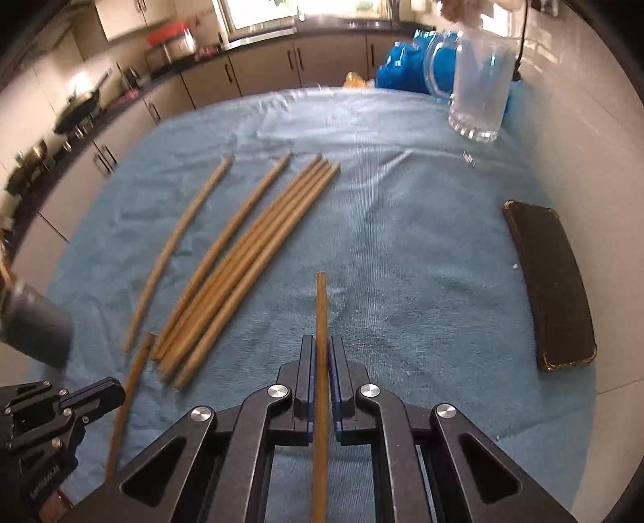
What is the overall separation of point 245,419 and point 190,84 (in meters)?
1.739

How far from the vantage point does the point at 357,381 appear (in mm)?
87

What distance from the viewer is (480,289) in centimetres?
15.4

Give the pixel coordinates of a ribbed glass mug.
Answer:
(479, 92)

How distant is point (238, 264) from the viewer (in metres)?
0.183

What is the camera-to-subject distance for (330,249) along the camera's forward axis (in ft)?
0.604

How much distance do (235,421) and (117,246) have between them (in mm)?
284

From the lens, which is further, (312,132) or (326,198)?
(312,132)

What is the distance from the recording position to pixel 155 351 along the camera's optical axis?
156 millimetres

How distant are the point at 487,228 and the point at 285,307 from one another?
18.3cm

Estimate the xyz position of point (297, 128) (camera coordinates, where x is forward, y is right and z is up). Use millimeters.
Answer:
(281, -26, 194)

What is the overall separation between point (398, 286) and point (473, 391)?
9.0 cm

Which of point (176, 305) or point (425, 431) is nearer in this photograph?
point (425, 431)

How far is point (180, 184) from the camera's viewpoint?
10.15 inches

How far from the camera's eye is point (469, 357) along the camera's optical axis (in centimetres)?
13.3

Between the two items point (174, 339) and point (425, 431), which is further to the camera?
point (174, 339)

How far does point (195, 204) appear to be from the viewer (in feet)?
0.749

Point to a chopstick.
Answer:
[322,301]

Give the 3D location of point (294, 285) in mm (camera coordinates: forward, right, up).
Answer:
(174, -16, -5)

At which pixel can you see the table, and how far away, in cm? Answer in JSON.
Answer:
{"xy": [422, 282], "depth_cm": 16.3}
